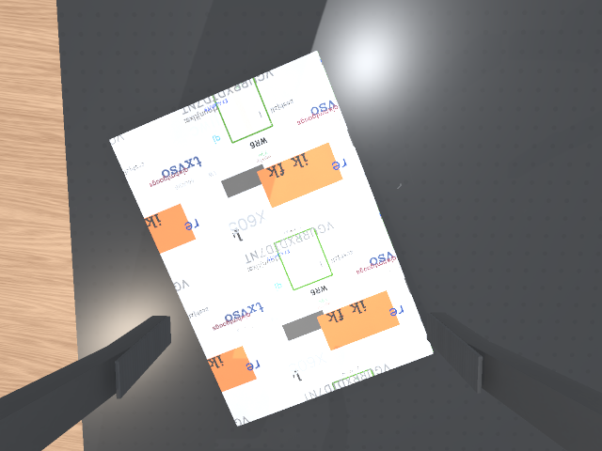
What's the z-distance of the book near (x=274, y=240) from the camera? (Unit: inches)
9.4 in from the camera.

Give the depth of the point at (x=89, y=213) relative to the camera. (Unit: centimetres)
About 24.7 cm from the camera.

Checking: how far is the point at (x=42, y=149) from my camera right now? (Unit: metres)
I'd estimate 0.244 m.

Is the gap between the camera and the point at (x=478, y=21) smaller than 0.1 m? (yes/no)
No

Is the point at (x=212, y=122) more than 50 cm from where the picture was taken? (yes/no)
No

